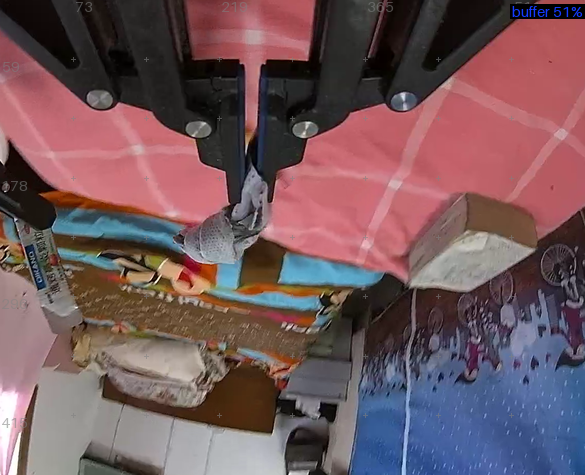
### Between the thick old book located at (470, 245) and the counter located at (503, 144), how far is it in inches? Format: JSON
{"result_in": 3.8}

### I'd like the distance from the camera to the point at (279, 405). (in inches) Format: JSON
{"result_in": 84.0}

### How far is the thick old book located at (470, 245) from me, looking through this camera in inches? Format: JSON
{"result_in": 9.5}

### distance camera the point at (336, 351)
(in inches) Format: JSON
{"result_in": 79.4}

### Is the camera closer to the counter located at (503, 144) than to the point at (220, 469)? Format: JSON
{"result": true}

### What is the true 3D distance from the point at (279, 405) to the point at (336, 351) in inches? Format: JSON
{"result_in": 25.1}

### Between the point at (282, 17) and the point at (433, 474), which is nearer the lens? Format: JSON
{"result": "point at (282, 17)"}

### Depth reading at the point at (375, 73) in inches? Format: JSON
{"result_in": 2.8}

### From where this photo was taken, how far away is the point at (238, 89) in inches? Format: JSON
{"result_in": 2.9}

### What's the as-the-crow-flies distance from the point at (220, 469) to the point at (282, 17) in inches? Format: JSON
{"result_in": 105.9}

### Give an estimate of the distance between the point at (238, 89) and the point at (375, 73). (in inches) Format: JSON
{"result_in": 1.4}

